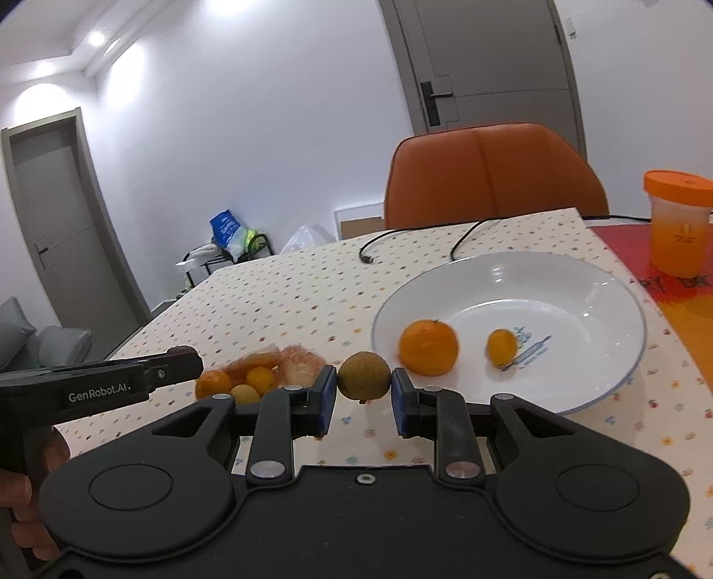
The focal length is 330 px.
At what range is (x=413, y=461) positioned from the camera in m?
0.178

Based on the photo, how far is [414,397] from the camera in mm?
100

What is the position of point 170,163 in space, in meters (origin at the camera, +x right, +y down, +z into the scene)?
(-1.356, -0.904, 1.886)

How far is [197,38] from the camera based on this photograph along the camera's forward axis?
1.412 metres

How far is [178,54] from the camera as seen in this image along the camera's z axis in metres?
1.479

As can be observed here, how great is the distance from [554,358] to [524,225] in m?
0.296

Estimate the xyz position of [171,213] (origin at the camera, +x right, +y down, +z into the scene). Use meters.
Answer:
(-1.419, -0.588, 2.081)

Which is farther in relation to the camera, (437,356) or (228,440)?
(437,356)

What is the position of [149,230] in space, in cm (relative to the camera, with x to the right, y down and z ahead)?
(-172.9, -50.4, 221.4)

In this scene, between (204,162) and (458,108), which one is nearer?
(458,108)

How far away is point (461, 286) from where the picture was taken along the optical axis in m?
0.300

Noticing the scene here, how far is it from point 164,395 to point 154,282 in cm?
271.6

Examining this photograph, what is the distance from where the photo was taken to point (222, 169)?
1832 millimetres

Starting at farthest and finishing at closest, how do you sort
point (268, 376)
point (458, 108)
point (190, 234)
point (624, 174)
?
point (190, 234), point (458, 108), point (624, 174), point (268, 376)

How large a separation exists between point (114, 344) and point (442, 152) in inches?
110.43

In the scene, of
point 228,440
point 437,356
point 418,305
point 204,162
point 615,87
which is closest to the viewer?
point 228,440

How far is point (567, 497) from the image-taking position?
0.042 m

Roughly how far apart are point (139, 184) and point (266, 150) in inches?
47.80

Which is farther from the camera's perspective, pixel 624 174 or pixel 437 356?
pixel 624 174

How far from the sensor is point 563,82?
3.824 feet

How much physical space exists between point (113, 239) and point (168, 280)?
0.613m

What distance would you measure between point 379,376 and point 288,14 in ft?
6.491

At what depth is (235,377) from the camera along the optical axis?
0.259 metres
